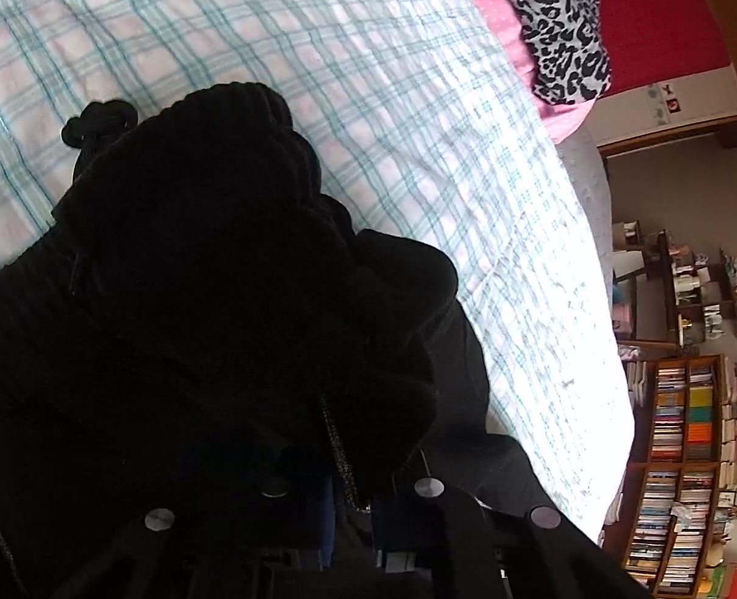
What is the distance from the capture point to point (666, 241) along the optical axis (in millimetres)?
2586

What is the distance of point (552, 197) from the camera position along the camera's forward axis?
52.0cm

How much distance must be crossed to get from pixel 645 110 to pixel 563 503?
3.729 meters

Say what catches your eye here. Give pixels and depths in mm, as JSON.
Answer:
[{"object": "checked bedspread", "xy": [294, 55], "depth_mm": 213}]

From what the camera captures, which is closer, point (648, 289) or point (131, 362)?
point (131, 362)

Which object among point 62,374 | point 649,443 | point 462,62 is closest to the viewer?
point 62,374

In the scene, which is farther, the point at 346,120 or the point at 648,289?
the point at 648,289

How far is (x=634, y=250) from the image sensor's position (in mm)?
2893

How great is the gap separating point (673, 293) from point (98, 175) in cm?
333.7

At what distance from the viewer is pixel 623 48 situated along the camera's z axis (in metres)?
2.037

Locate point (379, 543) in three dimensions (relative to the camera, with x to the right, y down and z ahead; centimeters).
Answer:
(0.3, 4.8, 6.3)

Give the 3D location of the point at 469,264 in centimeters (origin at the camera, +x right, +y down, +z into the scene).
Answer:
(9.4, -3.3, 34.3)

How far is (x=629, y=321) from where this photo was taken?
8.324 ft

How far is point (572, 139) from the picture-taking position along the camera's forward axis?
63.94 inches

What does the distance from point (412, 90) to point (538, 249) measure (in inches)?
11.36

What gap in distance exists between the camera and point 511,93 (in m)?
0.463

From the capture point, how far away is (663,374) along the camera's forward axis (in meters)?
2.102

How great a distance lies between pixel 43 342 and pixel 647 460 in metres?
2.721
